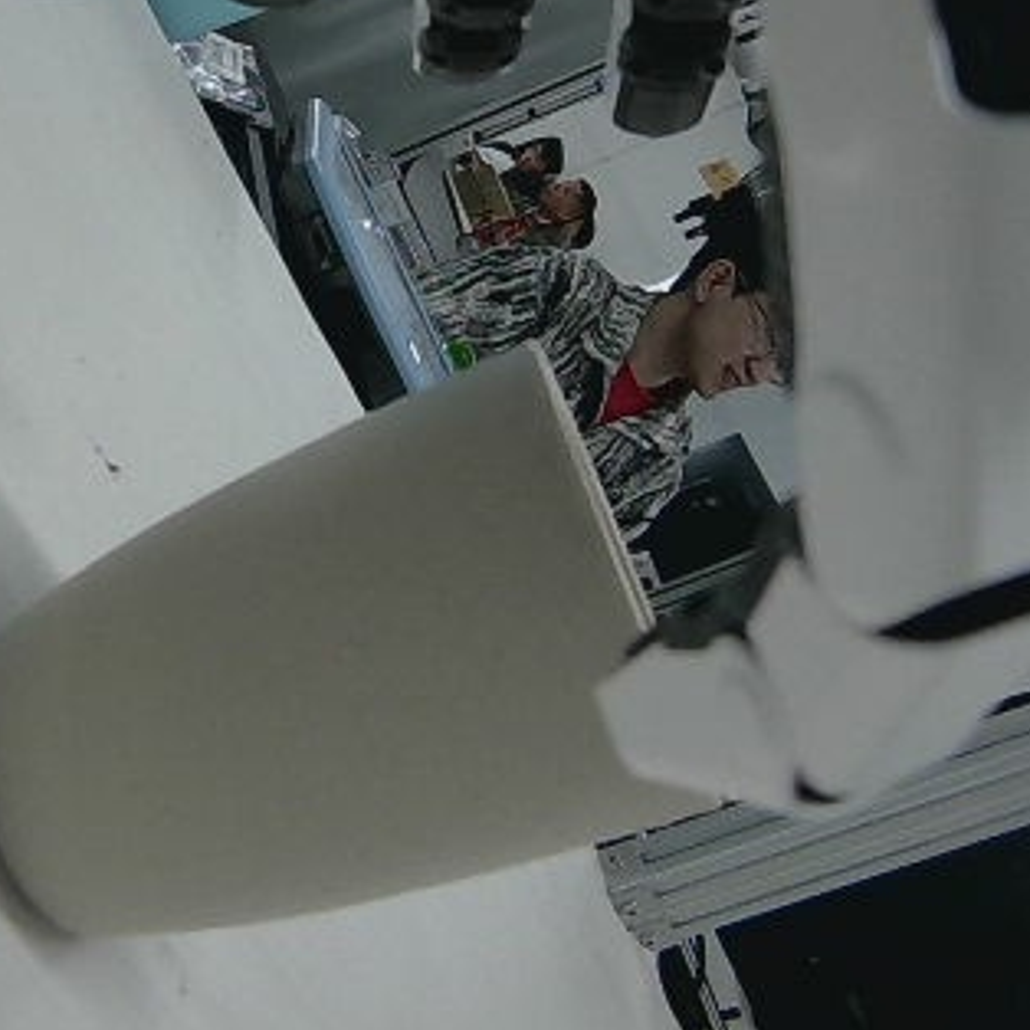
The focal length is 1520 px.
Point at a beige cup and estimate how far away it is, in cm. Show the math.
Location: (309, 697)
Edges: (239, 483), (378, 893)
Size in pixels = sqrt((378 - 239)^2 + (893 - 483)^2) = 433 px
Actual size ≈ 6.1 cm
Depth = focal length * actual size / size in pixels = 1520 * 6.1 / 433 = 21.4 cm
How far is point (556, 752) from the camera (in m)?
0.199
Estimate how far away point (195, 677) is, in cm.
21.2
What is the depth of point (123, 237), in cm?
41.9
